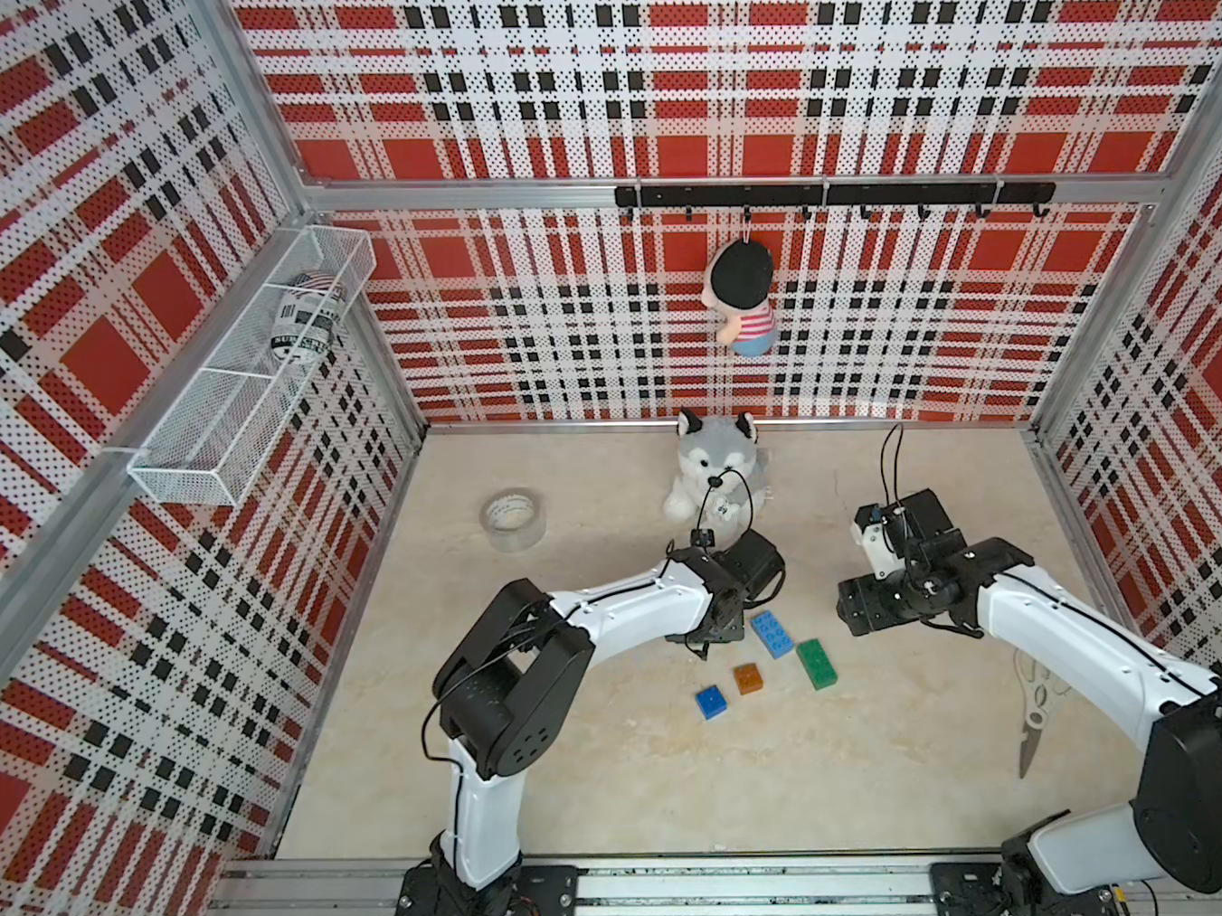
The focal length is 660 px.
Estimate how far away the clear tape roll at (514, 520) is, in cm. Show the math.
Real span ≈ 11.7 cm
Endpoints: (490, 495), (539, 544)
Apparent span = √((539 − 490)² + (544 − 495)²) = 69 px
Depth = focal length × real span ÷ apparent span = 660 × 11.7 ÷ 69 = 111.9 cm
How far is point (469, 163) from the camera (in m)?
0.900
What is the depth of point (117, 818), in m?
0.638
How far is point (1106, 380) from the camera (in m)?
1.097
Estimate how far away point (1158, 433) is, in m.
0.980
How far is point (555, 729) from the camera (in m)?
0.526
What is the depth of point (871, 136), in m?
0.875
